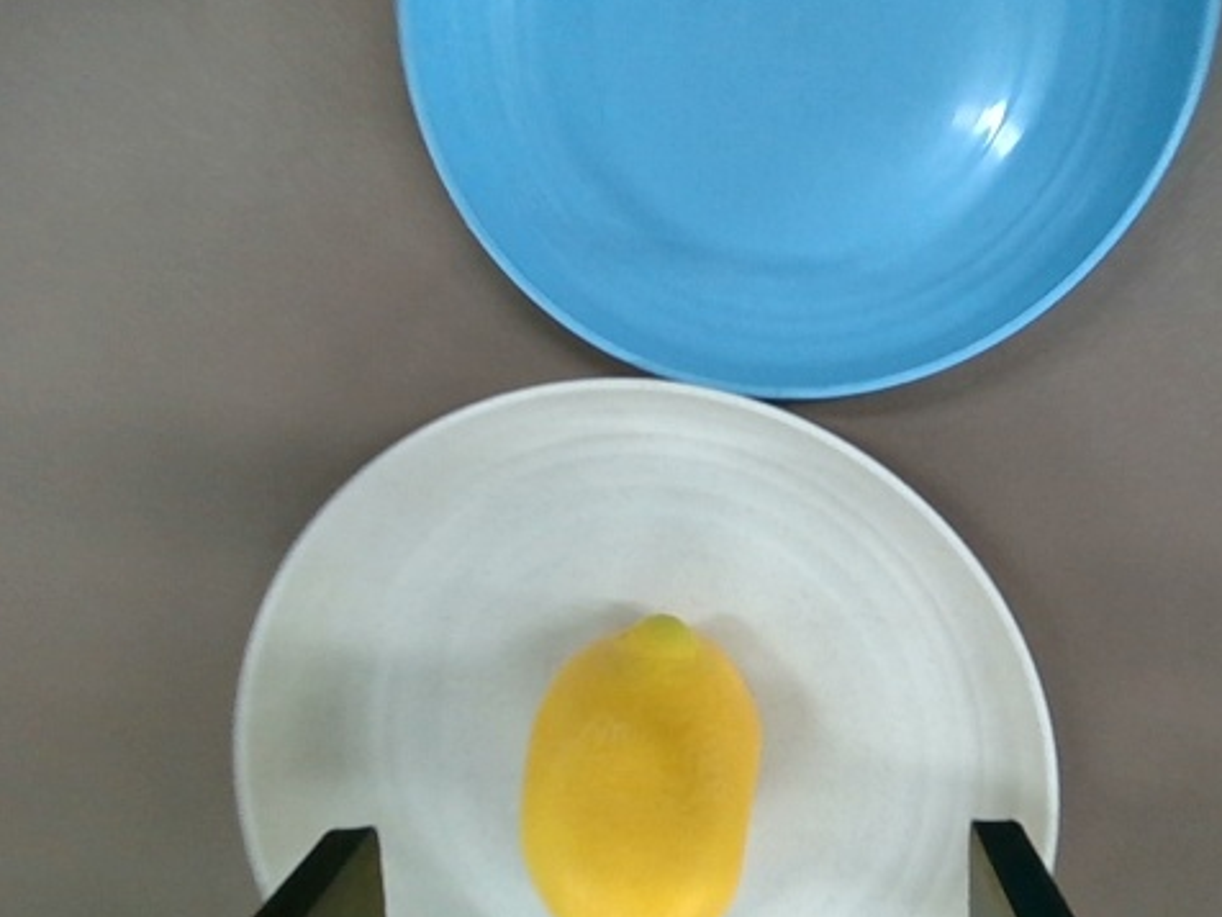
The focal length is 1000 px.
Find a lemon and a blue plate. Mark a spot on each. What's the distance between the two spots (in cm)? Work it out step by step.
Lemon: pixel (643, 759), depth ≈ 24.2 cm
Blue plate: pixel (797, 127), depth ≈ 25.9 cm
Gap in the image plane ≈ 16.5 cm
Depth gap = 25.9 - 24.2 = 1.7 cm
Distance = √(gap in the image plane² + depth gap²) = √(16.5² + 1.7²) = 16.6 cm
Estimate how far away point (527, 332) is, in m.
0.282
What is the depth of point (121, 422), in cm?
30.1
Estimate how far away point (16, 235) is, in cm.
29.7
